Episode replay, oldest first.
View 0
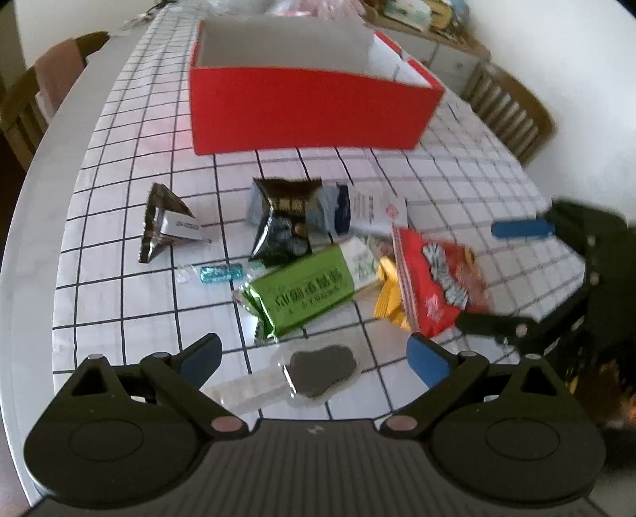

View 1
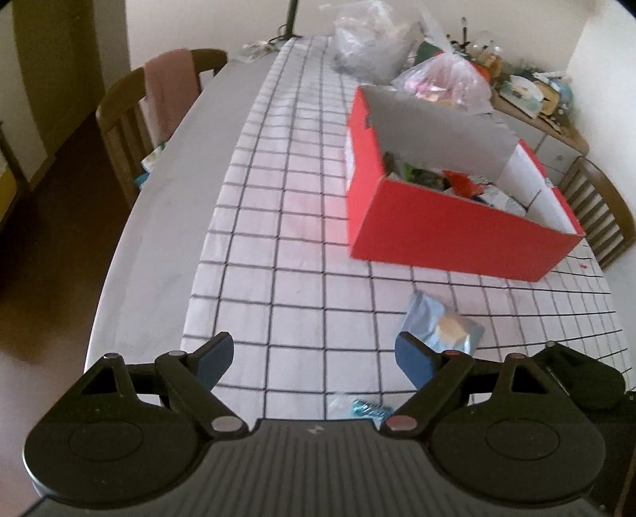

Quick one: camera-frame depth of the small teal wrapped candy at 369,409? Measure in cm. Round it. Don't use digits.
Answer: Twenty-one centimetres
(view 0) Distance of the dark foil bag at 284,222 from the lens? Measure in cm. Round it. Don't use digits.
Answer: Twenty-three centimetres
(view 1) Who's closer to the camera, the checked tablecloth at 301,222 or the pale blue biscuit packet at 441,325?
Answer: The pale blue biscuit packet
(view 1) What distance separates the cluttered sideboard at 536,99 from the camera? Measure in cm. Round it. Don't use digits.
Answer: Seventy-one centimetres
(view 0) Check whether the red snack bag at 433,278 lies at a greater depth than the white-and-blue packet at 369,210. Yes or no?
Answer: No
